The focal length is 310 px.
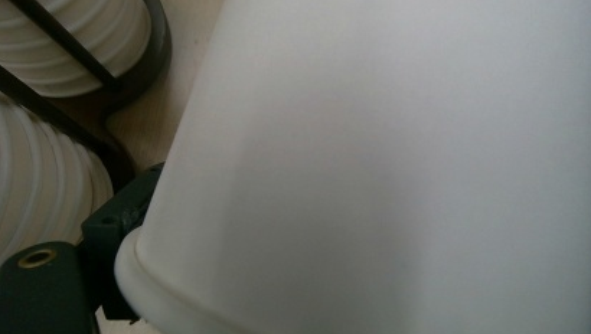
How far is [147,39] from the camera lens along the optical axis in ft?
0.59

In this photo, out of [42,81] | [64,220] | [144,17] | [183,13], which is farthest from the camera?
[183,13]

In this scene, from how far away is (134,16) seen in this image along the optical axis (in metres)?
0.16

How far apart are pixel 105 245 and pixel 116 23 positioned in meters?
0.13

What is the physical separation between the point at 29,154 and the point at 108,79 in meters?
0.07

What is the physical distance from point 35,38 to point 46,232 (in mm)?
80

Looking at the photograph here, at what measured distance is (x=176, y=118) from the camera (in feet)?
0.62

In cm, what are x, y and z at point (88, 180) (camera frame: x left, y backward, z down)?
(9.5, -14.0, 0.6)

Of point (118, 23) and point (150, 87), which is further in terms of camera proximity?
point (150, 87)

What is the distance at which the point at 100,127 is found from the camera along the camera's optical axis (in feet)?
0.56

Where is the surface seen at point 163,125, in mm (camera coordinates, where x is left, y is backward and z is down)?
(79, -186, -25)

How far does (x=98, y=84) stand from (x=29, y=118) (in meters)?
0.06

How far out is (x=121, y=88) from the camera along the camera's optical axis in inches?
6.90

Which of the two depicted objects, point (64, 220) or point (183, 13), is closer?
point (64, 220)

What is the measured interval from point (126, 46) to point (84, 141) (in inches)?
2.19

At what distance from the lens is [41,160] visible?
109 mm

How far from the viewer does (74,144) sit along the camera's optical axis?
0.14m

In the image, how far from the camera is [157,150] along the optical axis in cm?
18.3

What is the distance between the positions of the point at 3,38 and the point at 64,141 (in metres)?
0.04

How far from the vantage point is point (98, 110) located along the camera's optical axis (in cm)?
17.2

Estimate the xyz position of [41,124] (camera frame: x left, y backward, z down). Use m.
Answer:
(0.100, -0.120, -0.017)

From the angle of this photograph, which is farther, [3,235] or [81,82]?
[81,82]

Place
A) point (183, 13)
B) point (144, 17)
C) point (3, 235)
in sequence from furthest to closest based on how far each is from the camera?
point (183, 13) > point (144, 17) > point (3, 235)
